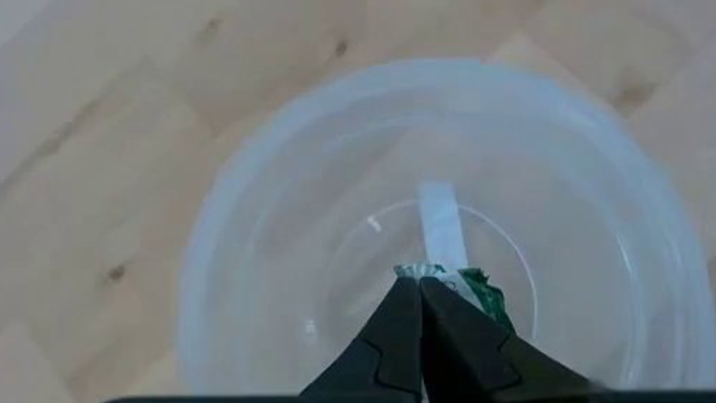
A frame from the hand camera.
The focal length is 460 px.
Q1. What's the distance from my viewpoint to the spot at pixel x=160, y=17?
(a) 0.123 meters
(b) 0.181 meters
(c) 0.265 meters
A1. (b)

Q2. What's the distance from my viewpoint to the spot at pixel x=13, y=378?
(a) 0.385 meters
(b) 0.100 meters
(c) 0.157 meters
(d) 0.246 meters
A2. (c)

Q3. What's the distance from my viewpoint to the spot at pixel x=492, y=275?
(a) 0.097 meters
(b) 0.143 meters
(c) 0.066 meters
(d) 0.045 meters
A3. (b)

